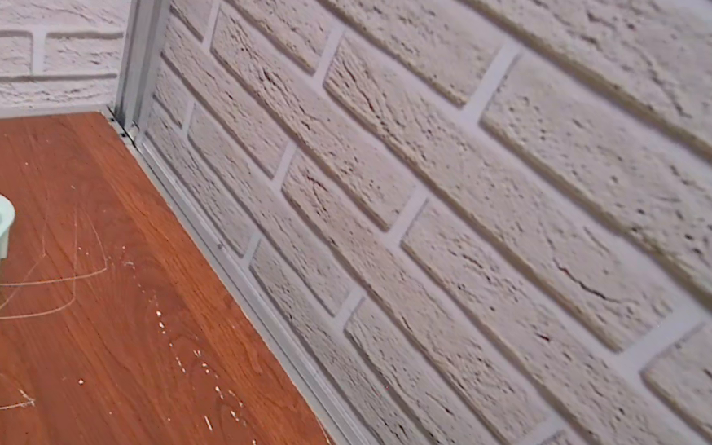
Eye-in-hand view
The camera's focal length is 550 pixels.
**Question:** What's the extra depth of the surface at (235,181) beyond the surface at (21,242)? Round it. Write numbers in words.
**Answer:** Twelve centimetres

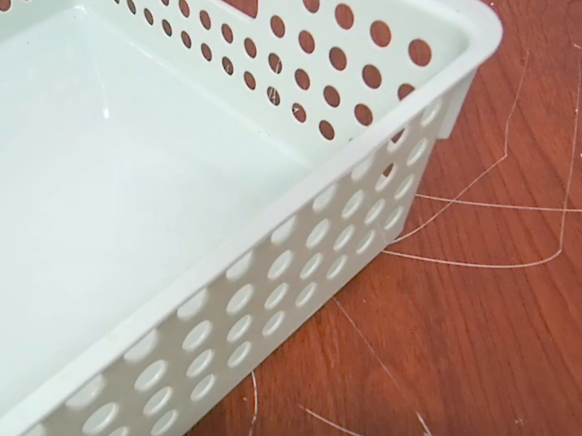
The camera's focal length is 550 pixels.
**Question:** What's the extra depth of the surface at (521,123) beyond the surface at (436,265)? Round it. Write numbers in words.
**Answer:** Five centimetres

